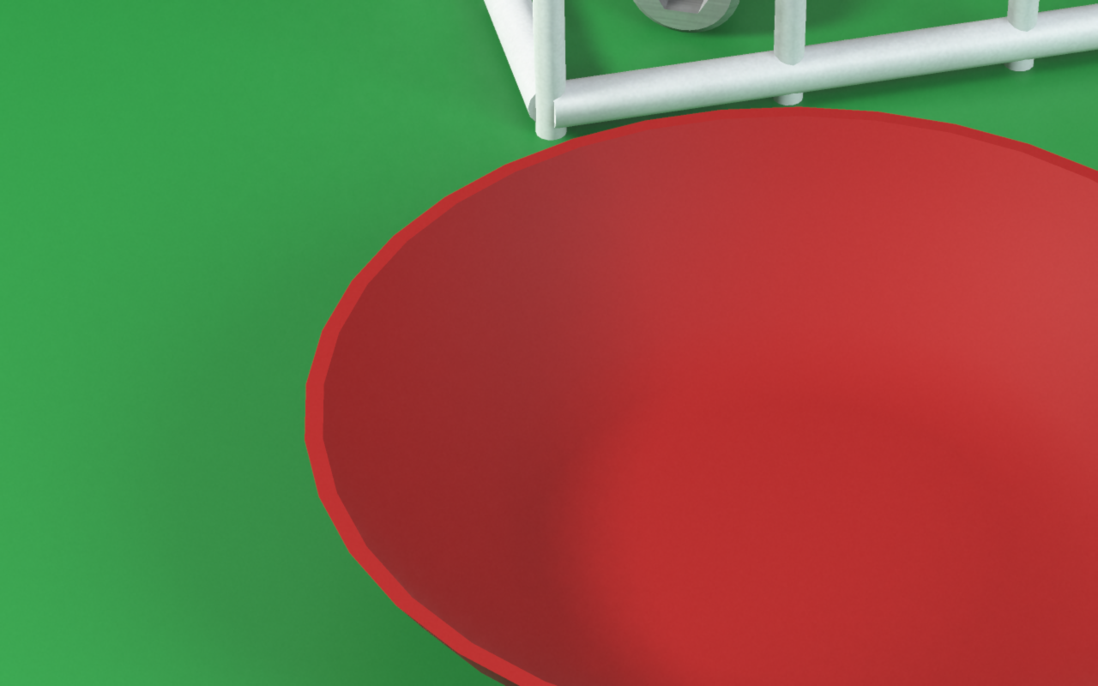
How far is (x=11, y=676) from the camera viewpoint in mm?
549

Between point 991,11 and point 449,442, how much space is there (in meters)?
0.192

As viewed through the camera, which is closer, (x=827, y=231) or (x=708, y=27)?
(x=827, y=231)

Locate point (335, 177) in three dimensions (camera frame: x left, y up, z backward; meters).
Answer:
(0.043, 0.033, -0.660)

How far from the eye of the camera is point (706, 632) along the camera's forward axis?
549 millimetres

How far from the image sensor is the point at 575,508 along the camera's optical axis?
574 millimetres

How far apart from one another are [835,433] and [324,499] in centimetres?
10.6

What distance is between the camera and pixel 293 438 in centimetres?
59.6

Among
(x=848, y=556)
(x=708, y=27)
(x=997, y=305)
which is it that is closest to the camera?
(x=848, y=556)

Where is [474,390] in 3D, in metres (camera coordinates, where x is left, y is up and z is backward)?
(0.013, -0.008, -0.583)

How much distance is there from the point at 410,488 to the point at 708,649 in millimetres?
57

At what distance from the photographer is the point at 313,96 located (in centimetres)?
68.2

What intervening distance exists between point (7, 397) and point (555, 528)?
10.9cm

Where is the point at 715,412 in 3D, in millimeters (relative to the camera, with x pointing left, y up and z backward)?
(-30, -13, -593)

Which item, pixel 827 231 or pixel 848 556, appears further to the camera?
pixel 827 231

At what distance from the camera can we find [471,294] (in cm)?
59.0

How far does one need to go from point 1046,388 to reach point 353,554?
0.140 metres

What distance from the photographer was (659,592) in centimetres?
55.7

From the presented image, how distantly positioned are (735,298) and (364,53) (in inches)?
4.91

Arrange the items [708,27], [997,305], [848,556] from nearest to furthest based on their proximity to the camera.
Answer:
1. [848,556]
2. [997,305]
3. [708,27]

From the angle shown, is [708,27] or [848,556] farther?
[708,27]

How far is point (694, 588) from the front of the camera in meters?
0.557

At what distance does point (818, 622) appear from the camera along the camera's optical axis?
21.66 inches
